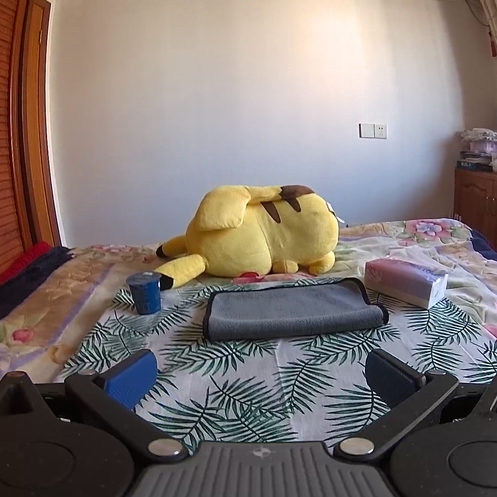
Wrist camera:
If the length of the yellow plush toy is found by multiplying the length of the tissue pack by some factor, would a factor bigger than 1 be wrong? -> no
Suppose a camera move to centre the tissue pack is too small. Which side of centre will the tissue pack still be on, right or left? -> right
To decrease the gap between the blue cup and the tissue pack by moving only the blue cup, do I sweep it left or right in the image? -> right
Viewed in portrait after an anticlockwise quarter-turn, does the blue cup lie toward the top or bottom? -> bottom
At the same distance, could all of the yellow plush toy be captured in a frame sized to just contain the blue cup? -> no
